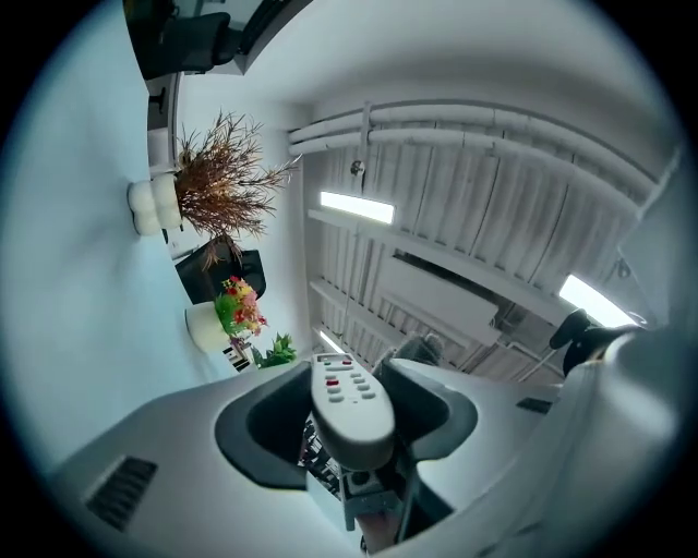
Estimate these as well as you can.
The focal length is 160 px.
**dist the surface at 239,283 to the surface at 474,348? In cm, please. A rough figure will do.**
Best guess: 300 cm.

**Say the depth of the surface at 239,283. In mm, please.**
It's 371 mm away.

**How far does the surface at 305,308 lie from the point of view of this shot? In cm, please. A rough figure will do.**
The camera is 424 cm from the surface at 305,308.

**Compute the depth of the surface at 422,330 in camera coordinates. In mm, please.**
2632 mm.

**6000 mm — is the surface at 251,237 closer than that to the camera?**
Yes

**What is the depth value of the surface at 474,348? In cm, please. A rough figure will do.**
The depth is 207 cm.

